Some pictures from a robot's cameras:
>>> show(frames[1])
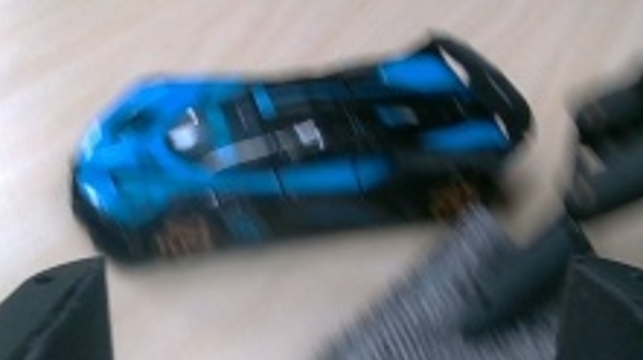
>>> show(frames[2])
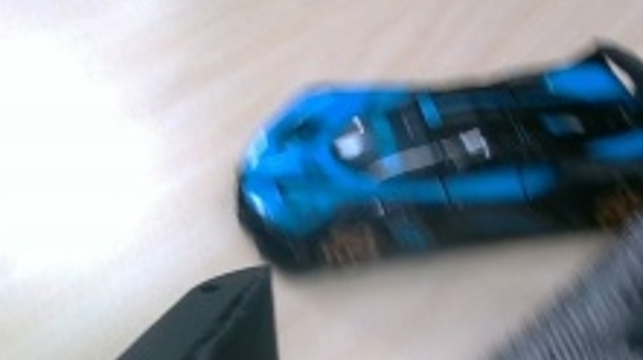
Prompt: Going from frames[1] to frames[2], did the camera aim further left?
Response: yes

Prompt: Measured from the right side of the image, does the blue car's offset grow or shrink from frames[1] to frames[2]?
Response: shrink

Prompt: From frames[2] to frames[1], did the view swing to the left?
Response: no

